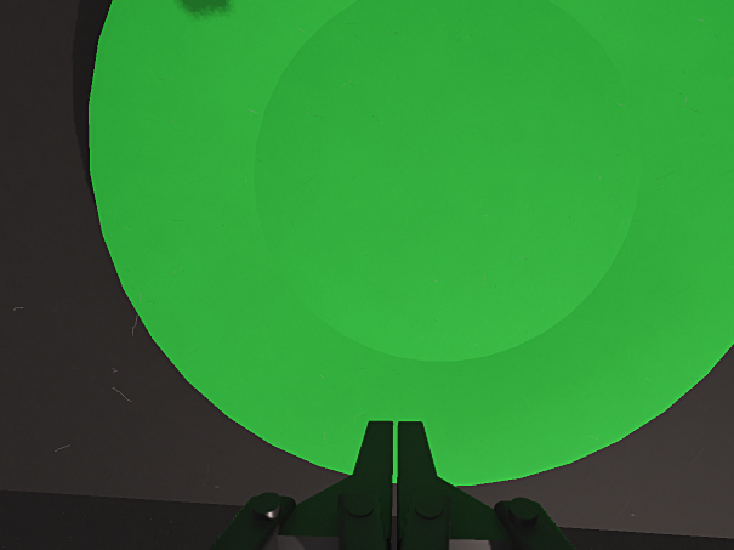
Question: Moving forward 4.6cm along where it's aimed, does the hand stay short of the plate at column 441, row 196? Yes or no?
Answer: yes

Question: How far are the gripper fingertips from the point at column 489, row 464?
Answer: approx. 13.5cm

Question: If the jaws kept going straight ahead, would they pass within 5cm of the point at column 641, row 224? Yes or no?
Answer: no

